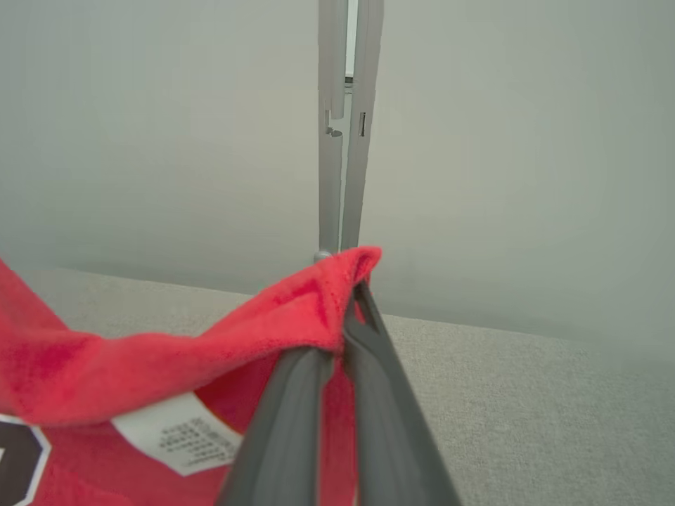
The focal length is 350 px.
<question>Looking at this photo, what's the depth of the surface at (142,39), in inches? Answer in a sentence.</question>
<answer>The distance from the camera to the surface at (142,39) is 18.7 in.</answer>
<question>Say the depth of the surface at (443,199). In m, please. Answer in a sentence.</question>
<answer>Along the camera's viewing axis, the surface at (443,199) is 0.574 m out.</answer>
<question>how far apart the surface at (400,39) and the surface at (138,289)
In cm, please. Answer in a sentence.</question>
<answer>The estimated distance from the surface at (138,289) to the surface at (400,39) is 44.8 cm.</answer>
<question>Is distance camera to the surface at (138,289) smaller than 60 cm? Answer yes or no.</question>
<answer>Yes</answer>
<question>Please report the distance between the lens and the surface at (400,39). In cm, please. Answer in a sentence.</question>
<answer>The depth of the surface at (400,39) is 44.3 cm.</answer>
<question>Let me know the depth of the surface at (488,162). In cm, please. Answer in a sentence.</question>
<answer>Measured from the camera, the surface at (488,162) is 52.5 cm away.</answer>
